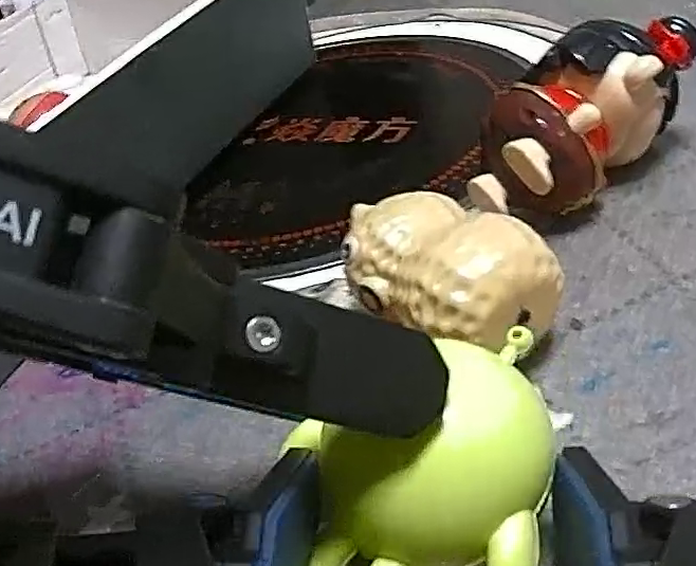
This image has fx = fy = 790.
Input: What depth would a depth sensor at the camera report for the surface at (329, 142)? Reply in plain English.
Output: I'd say 37.3 centimetres.
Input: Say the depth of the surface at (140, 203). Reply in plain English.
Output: Somewhere near 8.4 centimetres.
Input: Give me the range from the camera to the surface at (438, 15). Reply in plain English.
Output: About 47.9 centimetres.
